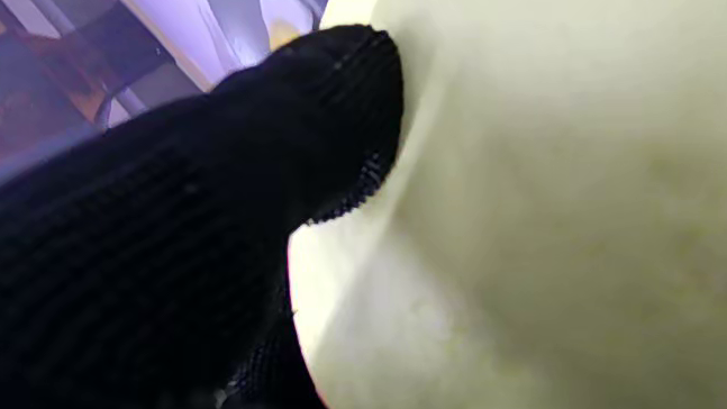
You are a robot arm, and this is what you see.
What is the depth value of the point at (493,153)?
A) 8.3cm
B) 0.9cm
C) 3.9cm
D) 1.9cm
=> A) 8.3cm
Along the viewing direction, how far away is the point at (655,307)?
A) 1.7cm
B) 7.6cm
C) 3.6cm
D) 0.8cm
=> B) 7.6cm
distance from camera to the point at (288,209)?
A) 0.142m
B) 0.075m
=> B) 0.075m
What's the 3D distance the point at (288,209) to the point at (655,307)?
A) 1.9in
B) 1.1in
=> A) 1.9in
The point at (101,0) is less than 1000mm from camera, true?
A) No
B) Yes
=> B) Yes
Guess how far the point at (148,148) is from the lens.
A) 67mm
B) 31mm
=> A) 67mm
